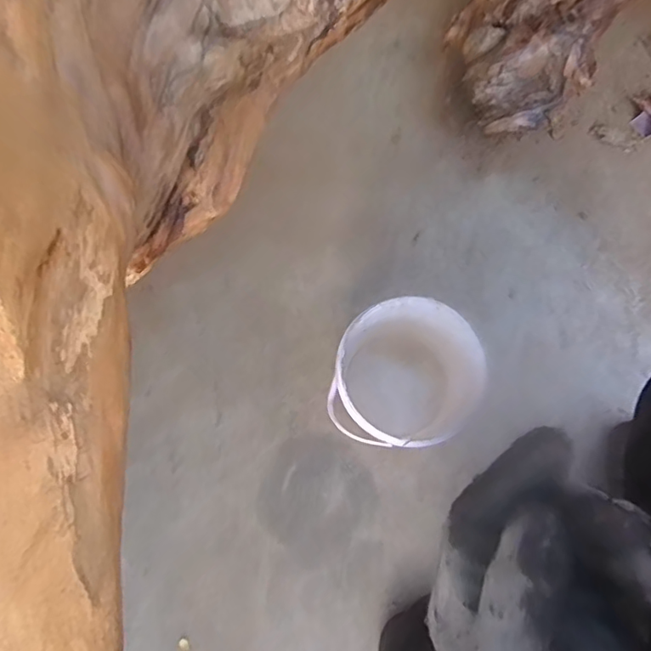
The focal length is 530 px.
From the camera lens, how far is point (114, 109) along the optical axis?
0.917 ft

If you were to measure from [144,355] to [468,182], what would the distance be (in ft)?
1.721

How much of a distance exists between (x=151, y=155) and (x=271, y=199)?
41.8cm

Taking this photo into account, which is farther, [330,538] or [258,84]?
[330,538]

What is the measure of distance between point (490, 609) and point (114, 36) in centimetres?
32.9

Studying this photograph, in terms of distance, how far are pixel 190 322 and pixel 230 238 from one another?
0.128m

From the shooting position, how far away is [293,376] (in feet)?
2.314

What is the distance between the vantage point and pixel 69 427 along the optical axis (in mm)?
138

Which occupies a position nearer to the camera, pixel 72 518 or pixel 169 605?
pixel 72 518

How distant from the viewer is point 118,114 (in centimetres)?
28.3

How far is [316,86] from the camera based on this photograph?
2.589ft

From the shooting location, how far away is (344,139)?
762 millimetres

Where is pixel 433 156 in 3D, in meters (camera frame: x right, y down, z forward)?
(0.160, -0.250, 0.785)

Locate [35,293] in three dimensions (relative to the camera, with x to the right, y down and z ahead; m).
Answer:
(-0.078, -0.009, 0.143)

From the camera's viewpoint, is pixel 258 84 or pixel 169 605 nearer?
pixel 258 84

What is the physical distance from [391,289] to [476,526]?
51.2cm

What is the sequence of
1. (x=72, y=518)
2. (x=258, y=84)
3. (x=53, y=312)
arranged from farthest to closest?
(x=258, y=84) > (x=53, y=312) > (x=72, y=518)

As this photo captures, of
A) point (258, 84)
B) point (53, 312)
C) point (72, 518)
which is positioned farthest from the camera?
point (258, 84)

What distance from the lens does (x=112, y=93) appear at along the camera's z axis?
280 mm

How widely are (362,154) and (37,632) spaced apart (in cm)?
73.7

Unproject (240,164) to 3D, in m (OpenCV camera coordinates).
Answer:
(-0.074, -0.140, 0.460)

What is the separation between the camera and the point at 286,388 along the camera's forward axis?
0.703 meters

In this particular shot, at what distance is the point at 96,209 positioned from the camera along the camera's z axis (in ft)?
0.630
